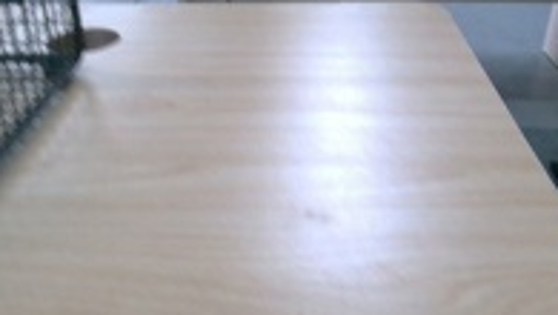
> Answer this for the image: the surface at (204, 130) closer to the camera than the surface at (247, 81)?
Yes
> I'm trying to tell which is farther from the camera, the surface at (373, 52) or the surface at (396, 15).
The surface at (396, 15) sits farther back.
> I need to know which of the surface at (333, 147) and the surface at (525, 279) is farther from the camera.
The surface at (333, 147) is deeper.
> How far off is the surface at (550, 187) from whoever took this picture (centimetres)? Roughly is fine.
Depth: 26 cm.
> What's the spatial distance between the surface at (247, 81) and the surface at (333, 147) (centimetres)? Roughly is fine.
9 cm
> What is the distance between the surface at (396, 15) and the surface at (204, 130), measured point to point (centimetres)? Roughly is fine.
approx 21 cm
